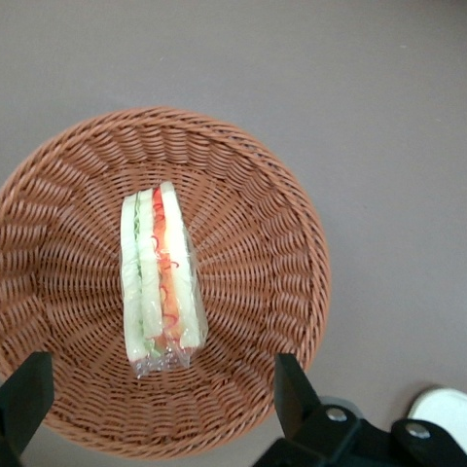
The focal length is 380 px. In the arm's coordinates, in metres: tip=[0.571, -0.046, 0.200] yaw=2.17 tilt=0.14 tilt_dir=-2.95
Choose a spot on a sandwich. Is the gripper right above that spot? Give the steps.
Sandwich: pixel (161, 282)
Where the gripper would land: (168, 315)
Error right in the picture ~ -0.004 m
Error up in the picture ~ 0.020 m
Picture right, in the arm's axes = (cos(yaw), sin(yaw)) = (cos(2.17), sin(2.17)) = (-0.564, 0.826)
Picture up, in the arm's axes = (-sin(yaw), cos(yaw)) = (-0.826, -0.564)
Move = error right * picture right + error up * picture up = -0.004 * (-0.564, 0.826) + 0.020 * (-0.826, -0.564) = (-0.014, -0.015) m
New position = tip + move = (0.571, -0.046) + (-0.014, -0.015) = (0.557, -0.061) m
Length of the move = sqrt((-0.014)**2 + (-0.015)**2) = 0.021 m
Lined up (within 0.02 m)? 0.021 >= 0.02, so no
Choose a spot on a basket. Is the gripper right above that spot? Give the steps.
Basket: pixel (55, 243)
Where the gripper would land: (168, 315)
Error right in the picture ~ -0.103 m
Error up in the picture ~ 0.042 m
Picture right, in the arm's axes = (cos(yaw), sin(yaw)) = (cos(2.17), sin(2.17)) = (-0.564, 0.826)
Picture up, in the arm's axes = (-sin(yaw), cos(yaw)) = (-0.826, -0.564)
Move = error right * picture right + error up * picture up = -0.103 * (-0.564, 0.826) + 0.042 * (-0.826, -0.564) = (0.023, -0.109) m
New position = tip + move = (0.571, -0.046) + (0.023, -0.109) = (0.594, -0.155) m
Length of the move = sqrt(0.023**2 + (-0.109)**2) = 0.111 m
Lined up (within 0.02 m)? 0.111 >= 0.02, so no
